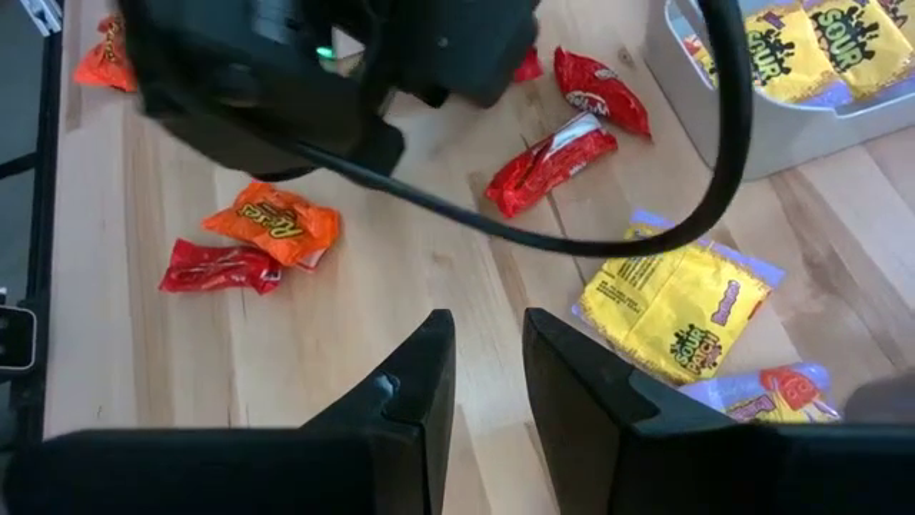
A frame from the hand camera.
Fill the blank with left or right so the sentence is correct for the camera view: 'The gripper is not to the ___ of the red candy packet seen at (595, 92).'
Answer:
Right.
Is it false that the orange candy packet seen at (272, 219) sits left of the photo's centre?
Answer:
No.
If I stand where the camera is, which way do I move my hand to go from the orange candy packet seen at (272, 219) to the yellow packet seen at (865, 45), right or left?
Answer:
Right.
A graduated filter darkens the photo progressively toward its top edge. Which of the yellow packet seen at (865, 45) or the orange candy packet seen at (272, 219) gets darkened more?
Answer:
The yellow packet.
